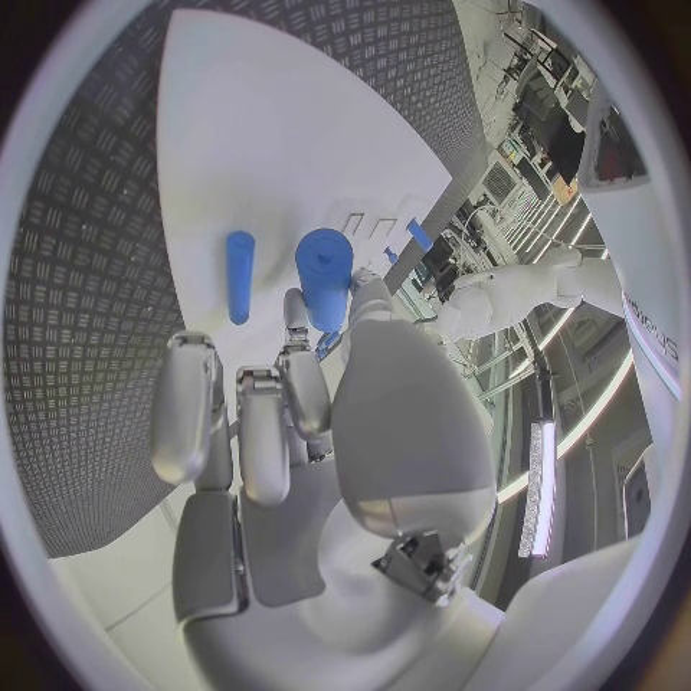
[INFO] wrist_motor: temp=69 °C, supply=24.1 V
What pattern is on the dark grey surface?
groups of short, light dashes
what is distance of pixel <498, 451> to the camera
1735 millimeters
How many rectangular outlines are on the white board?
two
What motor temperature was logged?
The logged motor temperature was 69 °C.
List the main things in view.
robot hand, blue pegs, white board, white robot arm, strip lights
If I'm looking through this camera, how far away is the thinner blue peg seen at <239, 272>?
88 millimeters
